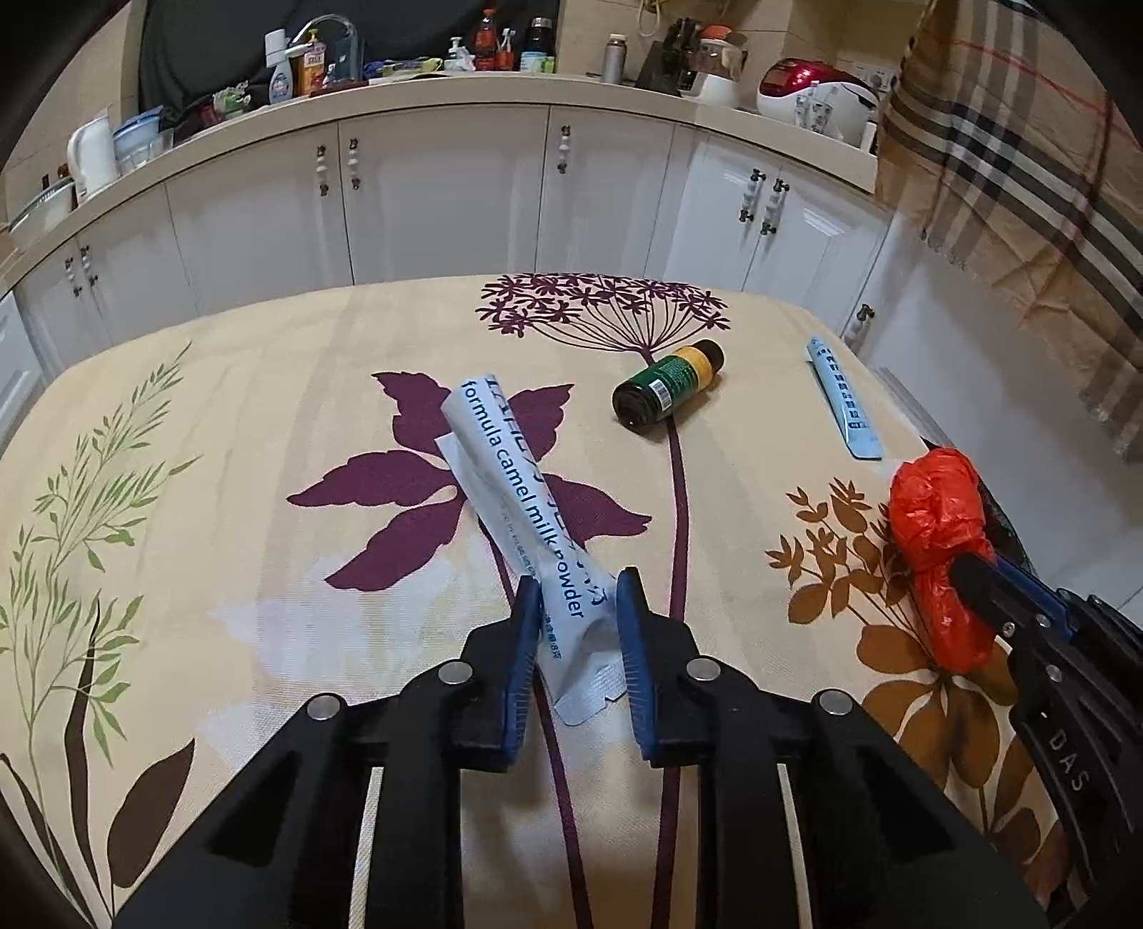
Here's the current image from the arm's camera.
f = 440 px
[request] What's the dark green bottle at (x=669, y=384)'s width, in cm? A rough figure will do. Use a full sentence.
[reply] From the image, the width of the dark green bottle at (x=669, y=384) is estimated at 2 centimetres.
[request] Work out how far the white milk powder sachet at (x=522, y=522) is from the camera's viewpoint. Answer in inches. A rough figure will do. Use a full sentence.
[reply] The depth of the white milk powder sachet at (x=522, y=522) is 5 inches.
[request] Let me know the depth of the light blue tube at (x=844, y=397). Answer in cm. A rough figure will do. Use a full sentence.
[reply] Along the camera's viewing axis, the light blue tube at (x=844, y=397) is 22 centimetres out.
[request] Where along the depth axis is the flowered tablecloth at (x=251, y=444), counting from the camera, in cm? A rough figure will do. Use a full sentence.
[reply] The range from the camera to the flowered tablecloth at (x=251, y=444) is 16 centimetres.
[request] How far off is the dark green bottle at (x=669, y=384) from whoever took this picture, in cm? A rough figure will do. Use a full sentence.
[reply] The depth of the dark green bottle at (x=669, y=384) is 18 centimetres.
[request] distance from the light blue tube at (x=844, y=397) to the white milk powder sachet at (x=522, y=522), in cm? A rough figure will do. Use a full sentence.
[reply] The real-world distance between the light blue tube at (x=844, y=397) and the white milk powder sachet at (x=522, y=522) is approximately 20 centimetres.
